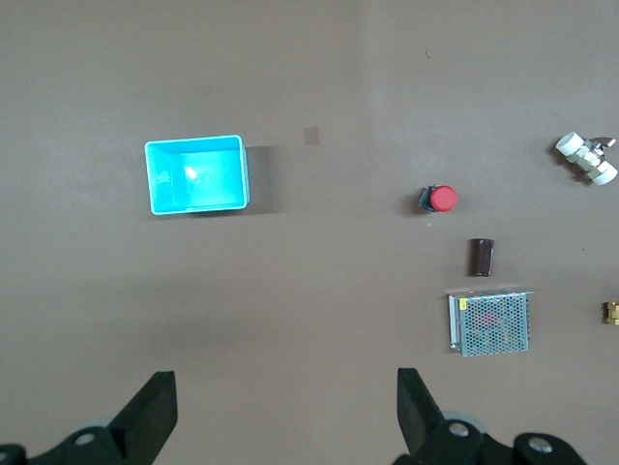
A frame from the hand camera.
Input: Estimate, in the real 3D scene, the distance from the red button near (442, 199) to the cyan box near (195, 174). I need it in millimeters.
Output: They're about 392 mm apart.
Input: How far does the red button near (442, 199) lie from the point of view of this shot? I need it in millimeters.
Output: It's 547 mm away.
Input: Is the spot at (249, 353) more distant from the camera than 500 mm? Yes or no?
Output: Yes
Input: How far away does the spot at (250, 362) sit from the point where this was shot? I need it in millimeters.
Output: Looks like 647 mm.
Input: What's the distance from my viewpoint to the cyan box near (195, 174)? I need it in millimeters.
Output: Estimated at 619 mm.
Input: The spot at (279, 68): more than 1000 mm from the lens or not? Yes or no?
Output: No
Input: Please verify whether the lens is less than 300 mm from the spot at (291, 162). Yes or no?
Output: No
Input: Distance of the spot at (250, 362) relative to the spot at (272, 448)? I need it in millimeters.
Output: Close to 162 mm.
